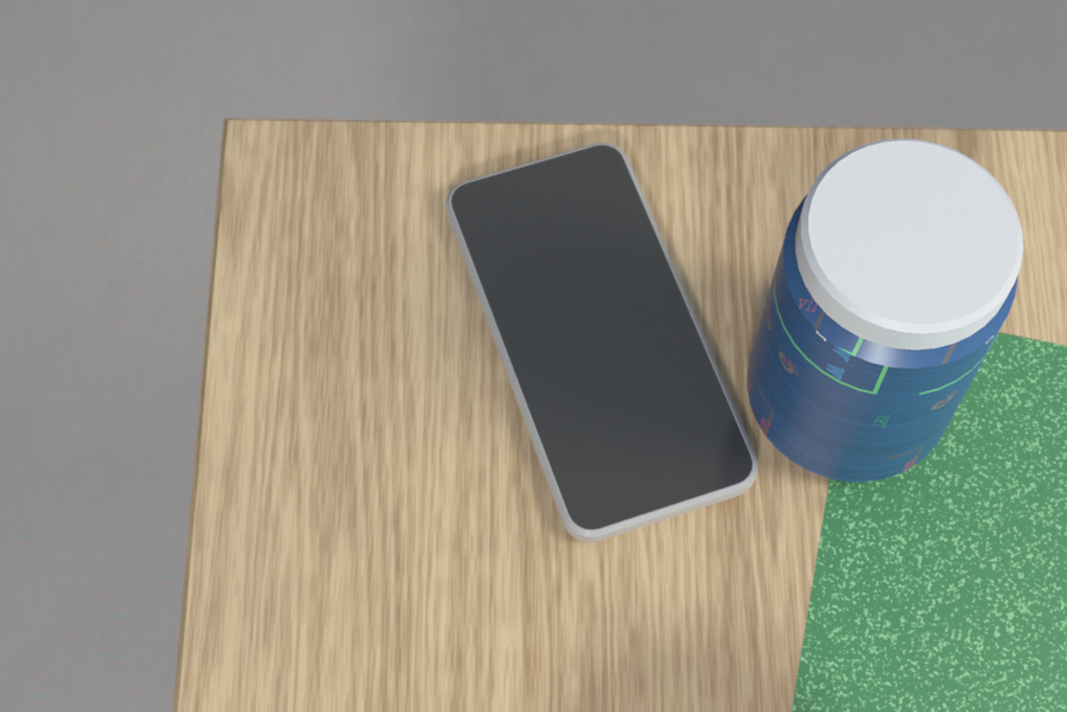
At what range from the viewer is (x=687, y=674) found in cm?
63.3

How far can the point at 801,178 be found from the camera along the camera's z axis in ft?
2.351

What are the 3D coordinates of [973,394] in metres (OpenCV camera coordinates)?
(0.156, 0.014, 0.679)

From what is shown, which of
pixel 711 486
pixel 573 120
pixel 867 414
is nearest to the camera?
pixel 867 414

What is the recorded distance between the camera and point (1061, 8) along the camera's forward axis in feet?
5.134

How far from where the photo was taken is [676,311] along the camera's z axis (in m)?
0.682

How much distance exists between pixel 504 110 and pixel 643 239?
834 mm

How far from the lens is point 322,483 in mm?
660

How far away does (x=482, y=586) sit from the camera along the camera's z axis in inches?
25.40

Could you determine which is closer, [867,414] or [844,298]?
[844,298]

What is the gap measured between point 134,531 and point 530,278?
29.14 inches

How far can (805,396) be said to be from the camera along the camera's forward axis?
616mm

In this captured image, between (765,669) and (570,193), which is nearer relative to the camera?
(765,669)

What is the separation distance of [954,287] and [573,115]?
38.05 inches

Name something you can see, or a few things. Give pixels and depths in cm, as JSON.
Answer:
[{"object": "phone", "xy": [599, 343], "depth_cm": 67.6}]

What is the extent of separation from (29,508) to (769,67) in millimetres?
669

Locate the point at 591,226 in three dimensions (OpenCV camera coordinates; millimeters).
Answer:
(21, -47, 696)

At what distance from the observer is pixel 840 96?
1524mm
